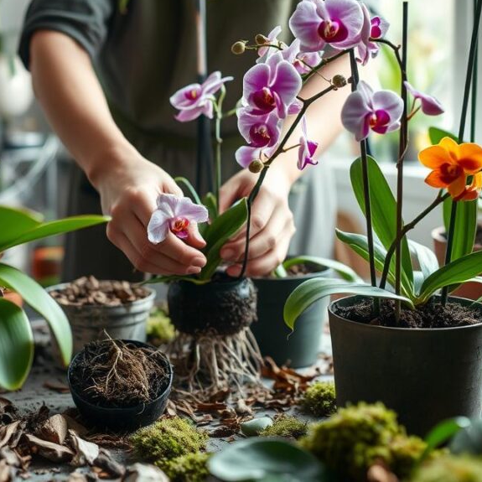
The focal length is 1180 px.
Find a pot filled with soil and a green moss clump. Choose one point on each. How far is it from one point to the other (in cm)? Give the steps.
Pot filled with soil: at (412, 359), depth ~ 93.5 cm
Green moss clump: at (168, 440), depth ~ 98.1 cm
Difference in the image plane ~ 21.1 cm
Depth difference = 98.1 - 93.5 = 4.6 cm
Total distance = sqrt(difference in the image plane**2 + depth difference**2) = sqrt(21.1**2 + 4.6**2) = 21.6 cm
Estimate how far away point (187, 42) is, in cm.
158.1
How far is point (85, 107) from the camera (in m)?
1.352
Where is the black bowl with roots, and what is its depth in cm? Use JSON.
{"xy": [118, 412], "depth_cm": 101.7}
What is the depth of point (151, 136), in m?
1.622
